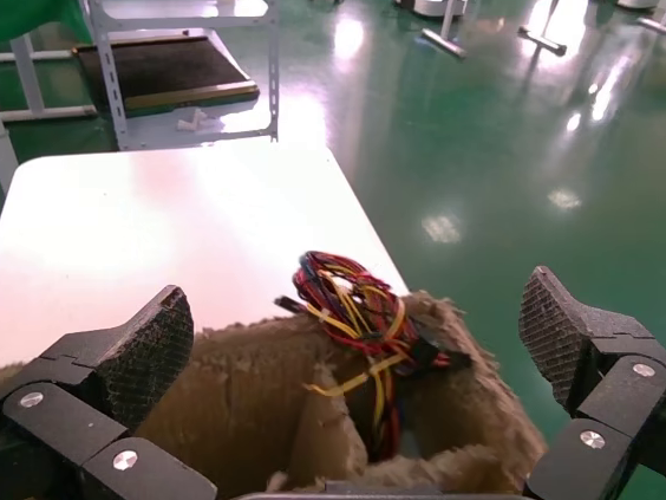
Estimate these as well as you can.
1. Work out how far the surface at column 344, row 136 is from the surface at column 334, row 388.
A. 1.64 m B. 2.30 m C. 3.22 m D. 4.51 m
B.
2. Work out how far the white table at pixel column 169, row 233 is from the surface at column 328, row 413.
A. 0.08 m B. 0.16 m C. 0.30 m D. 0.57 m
D.
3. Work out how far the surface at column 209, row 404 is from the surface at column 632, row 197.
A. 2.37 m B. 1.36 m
A.
